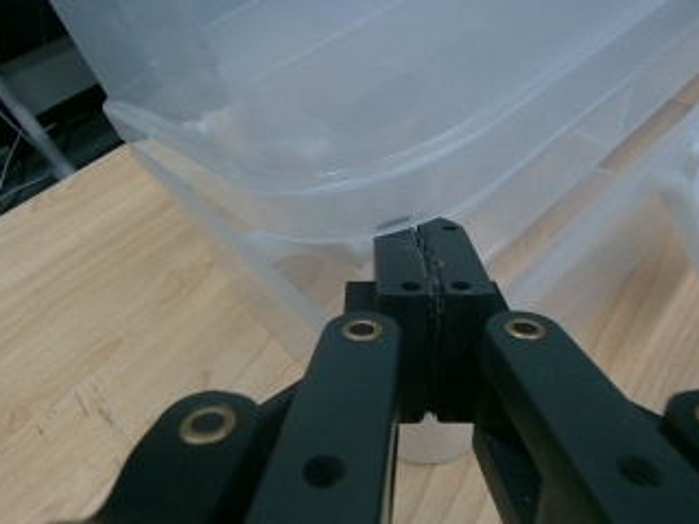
1. Along the optical axis, what's the offset from pixel [22, 418] to pixel [36, 173]?
1.399 meters.
2. Along the optical axis, what's the offset from pixel [160, 370] to pixel [70, 287]?
0.054 meters.
3. Along the optical axis, what's the offset from pixel [383, 276] to pixel [36, 51]?
1.301 meters.
4. How far from the camera would you say pixel [5, 287] is?
0.315 meters.
